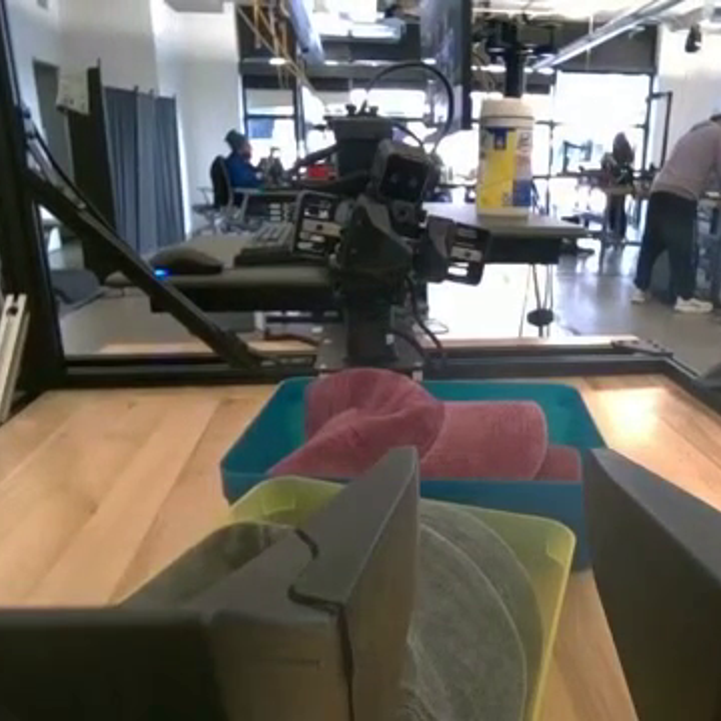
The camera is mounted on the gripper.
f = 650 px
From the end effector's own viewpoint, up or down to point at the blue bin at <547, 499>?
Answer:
down
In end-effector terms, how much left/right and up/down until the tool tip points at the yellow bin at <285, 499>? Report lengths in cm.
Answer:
10.4 cm to the left, 14.9 cm down
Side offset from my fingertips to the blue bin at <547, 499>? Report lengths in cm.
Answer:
4.9 cm to the right
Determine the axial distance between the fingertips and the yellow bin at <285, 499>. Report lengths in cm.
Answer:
about 22.6 cm
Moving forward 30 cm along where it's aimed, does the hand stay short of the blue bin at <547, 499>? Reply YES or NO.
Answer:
NO
